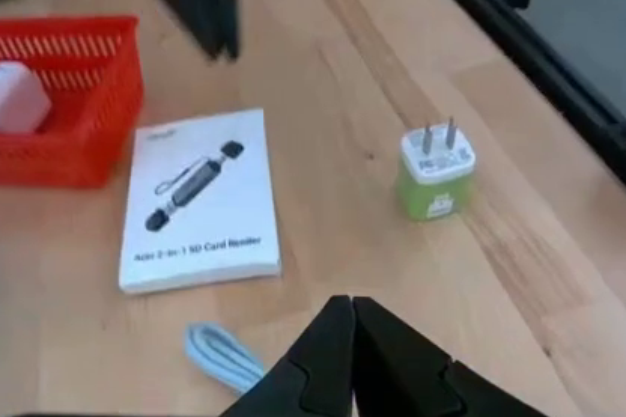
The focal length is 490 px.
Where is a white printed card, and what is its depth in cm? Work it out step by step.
Position in the image: (200, 202)
Endpoints: (126, 210), (271, 192)
Apparent size = sqrt((271 - 126)^2 + (210 - 192)^2) = 146 px
Physical size ≈ 8.3 cm
Distance from the camera = focal length * physical size / apparent size = 490 * 8.3 / 146 = 27.9 cm
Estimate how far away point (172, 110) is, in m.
0.350
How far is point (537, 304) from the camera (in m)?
0.240
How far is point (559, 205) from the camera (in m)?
0.272
